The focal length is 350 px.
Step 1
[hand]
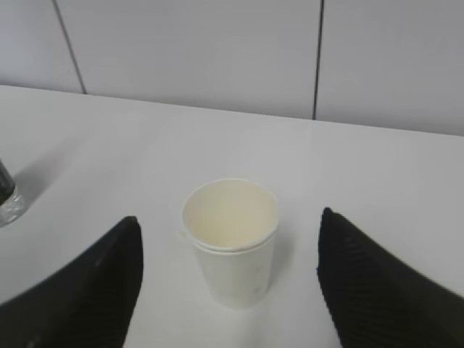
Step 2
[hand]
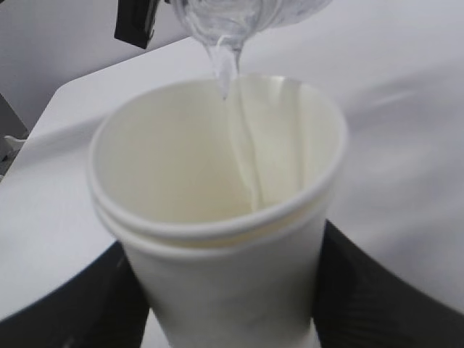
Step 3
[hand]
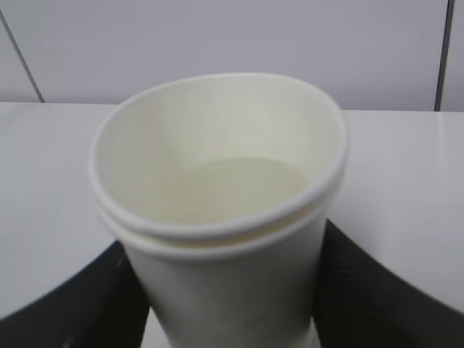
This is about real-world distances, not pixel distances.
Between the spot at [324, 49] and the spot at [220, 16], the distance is 8.5 cm.
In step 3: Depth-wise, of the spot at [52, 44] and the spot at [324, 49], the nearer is the spot at [324, 49].
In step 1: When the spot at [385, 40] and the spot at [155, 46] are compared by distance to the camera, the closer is the spot at [385, 40].
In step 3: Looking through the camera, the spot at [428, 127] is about 23.0 cm away.
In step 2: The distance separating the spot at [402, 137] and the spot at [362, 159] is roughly 3.7 cm.
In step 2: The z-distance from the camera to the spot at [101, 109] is 52.8 cm.
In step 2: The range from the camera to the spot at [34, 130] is 54.7 cm.
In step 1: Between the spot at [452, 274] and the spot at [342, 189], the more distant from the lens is the spot at [342, 189].
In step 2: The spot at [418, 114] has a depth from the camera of 28.3 cm.
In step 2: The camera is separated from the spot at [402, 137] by 26.6 cm.
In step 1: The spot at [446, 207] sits 37.1 cm from the camera.
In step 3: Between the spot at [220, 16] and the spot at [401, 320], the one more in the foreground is the spot at [401, 320].
